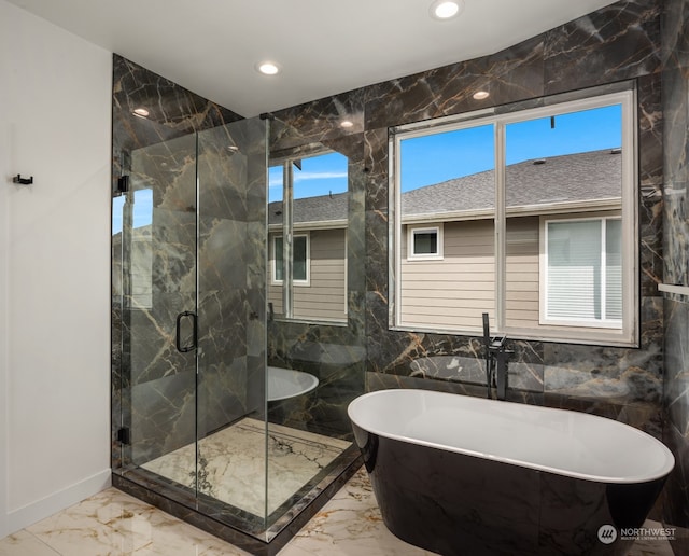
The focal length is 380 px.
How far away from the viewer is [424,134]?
2.86 meters

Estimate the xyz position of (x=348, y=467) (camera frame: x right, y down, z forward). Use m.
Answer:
(0.03, 1.27, 2.56)

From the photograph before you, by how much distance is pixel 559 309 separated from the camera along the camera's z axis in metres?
2.52

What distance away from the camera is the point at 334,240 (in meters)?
2.60

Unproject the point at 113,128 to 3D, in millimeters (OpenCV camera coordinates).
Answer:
(-1489, -962, 2463)

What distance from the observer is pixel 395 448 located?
5.98ft

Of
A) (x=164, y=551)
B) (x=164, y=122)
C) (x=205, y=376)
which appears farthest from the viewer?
(x=164, y=122)

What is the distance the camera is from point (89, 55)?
232 centimetres

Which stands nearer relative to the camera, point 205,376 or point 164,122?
point 205,376

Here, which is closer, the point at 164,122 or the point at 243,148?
the point at 243,148

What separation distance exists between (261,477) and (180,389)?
790mm

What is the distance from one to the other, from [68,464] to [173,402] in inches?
25.1

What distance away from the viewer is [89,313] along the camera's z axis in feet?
7.70

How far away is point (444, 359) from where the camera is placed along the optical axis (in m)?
2.66

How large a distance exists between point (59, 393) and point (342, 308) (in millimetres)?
1764

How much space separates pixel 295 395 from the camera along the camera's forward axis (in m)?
2.26

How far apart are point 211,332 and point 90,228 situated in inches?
39.6

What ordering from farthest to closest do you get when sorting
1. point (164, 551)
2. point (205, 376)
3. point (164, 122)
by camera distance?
point (164, 122) > point (205, 376) > point (164, 551)

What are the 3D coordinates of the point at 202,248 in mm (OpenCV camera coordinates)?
(-840, -176, 2266)

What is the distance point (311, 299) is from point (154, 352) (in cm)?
112

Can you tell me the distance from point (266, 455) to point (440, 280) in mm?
1981

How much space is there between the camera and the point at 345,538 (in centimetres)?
198
